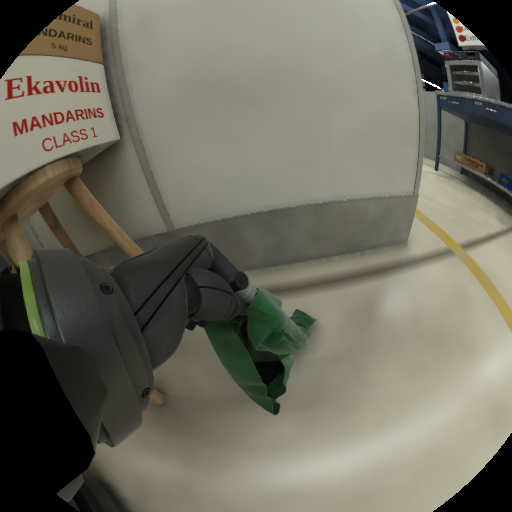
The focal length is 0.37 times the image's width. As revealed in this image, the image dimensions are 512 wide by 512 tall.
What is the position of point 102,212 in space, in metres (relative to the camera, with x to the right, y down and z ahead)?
(-0.310, -0.088, 0.282)

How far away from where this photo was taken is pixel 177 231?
1.507 ft

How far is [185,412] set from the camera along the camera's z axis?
0.26 m

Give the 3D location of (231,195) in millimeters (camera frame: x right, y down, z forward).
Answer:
(-56, -139, 412)

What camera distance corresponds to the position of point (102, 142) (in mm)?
229

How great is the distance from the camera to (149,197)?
39.8cm

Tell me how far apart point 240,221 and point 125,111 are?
15.66 inches

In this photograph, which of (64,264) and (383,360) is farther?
(383,360)

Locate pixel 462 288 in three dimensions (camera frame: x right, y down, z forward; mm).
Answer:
(608, 96, 302)

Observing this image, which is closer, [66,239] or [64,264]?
[64,264]

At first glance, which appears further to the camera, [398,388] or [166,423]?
[166,423]

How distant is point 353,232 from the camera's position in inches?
18.82

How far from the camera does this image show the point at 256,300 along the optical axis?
12.7 cm

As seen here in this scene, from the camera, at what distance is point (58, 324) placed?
0.02m

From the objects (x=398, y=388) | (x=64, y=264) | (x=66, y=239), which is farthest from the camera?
(x=66, y=239)

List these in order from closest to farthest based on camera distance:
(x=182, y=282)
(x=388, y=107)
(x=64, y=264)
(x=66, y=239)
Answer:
(x=64, y=264) → (x=182, y=282) → (x=388, y=107) → (x=66, y=239)

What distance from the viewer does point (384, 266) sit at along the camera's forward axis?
1.487ft

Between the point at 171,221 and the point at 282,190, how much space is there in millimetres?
286

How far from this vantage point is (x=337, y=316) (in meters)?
0.38

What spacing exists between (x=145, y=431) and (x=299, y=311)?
447 mm

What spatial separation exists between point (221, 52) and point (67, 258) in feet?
1.44

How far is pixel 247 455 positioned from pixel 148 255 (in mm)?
356

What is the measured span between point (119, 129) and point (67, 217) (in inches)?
14.92
